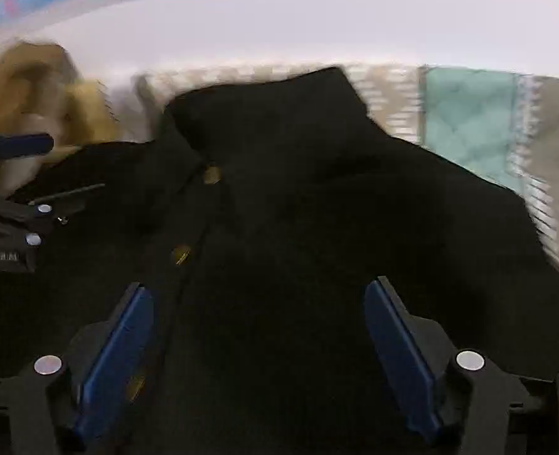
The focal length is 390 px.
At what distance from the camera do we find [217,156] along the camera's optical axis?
28.6 centimetres

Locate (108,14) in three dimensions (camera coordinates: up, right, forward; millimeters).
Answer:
(232, -186, 351)

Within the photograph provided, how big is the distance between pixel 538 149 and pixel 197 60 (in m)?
0.337

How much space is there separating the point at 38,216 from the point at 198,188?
11.9 cm

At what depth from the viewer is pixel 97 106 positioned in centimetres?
42.8

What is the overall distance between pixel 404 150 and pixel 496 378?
0.222 m

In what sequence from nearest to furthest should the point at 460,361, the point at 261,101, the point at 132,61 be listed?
the point at 460,361 < the point at 261,101 < the point at 132,61

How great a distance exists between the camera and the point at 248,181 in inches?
10.36

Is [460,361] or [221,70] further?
[221,70]

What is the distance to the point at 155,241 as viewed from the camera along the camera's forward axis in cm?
24.3

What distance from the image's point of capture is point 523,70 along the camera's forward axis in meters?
0.258

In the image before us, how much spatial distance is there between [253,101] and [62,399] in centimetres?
28.9

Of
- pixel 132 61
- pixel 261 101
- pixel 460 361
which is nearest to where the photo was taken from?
pixel 460 361

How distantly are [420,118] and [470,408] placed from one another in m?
0.293

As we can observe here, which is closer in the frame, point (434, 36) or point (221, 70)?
point (434, 36)

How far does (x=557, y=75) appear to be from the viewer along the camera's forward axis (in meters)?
0.245

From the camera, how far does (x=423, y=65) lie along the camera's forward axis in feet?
0.954

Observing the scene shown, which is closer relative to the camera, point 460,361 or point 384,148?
point 460,361

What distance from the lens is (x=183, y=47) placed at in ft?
1.174

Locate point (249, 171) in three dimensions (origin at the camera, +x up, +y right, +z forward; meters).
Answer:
(0.039, -0.021, 0.268)

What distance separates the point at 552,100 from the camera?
0.260 meters

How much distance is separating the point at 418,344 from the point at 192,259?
0.548 ft

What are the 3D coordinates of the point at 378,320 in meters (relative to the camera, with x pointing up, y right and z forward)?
(-0.027, 0.029, 0.107)
